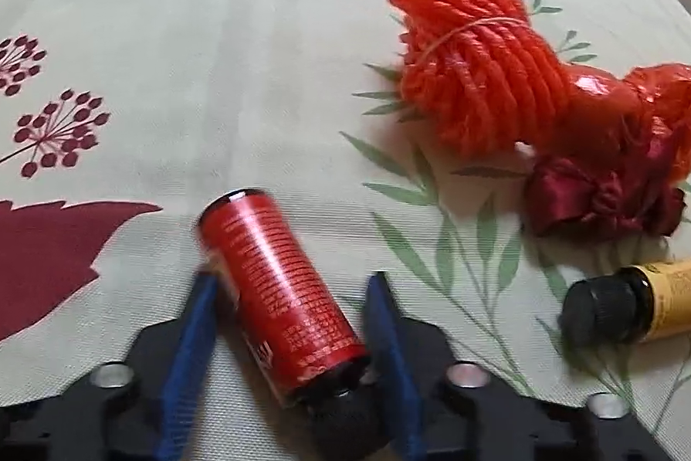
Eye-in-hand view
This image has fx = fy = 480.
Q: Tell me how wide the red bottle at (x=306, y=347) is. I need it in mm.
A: 22 millimeters
